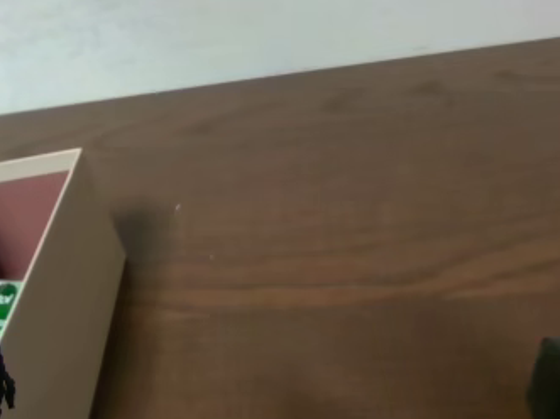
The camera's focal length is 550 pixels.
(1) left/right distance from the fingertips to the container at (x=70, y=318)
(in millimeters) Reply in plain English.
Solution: Around 101 mm left.
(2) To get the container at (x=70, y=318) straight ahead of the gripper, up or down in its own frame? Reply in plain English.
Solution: Move the gripper down.
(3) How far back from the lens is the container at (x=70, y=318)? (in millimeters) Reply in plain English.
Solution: The depth is 290 mm.
